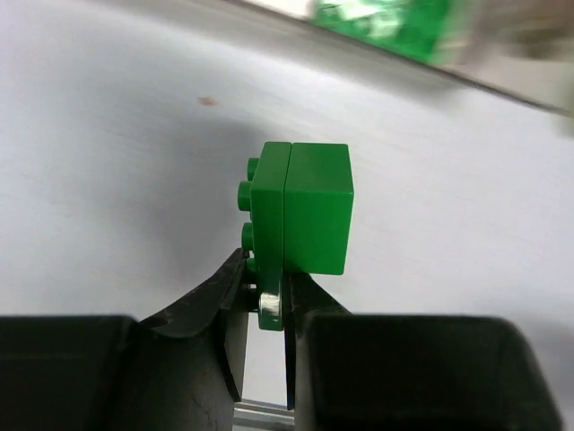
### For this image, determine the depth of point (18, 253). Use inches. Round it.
8

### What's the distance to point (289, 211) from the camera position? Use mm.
102

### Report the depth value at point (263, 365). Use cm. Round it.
26

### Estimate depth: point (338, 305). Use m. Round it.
0.09

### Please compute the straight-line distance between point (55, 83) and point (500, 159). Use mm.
237

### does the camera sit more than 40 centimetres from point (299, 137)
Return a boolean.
false

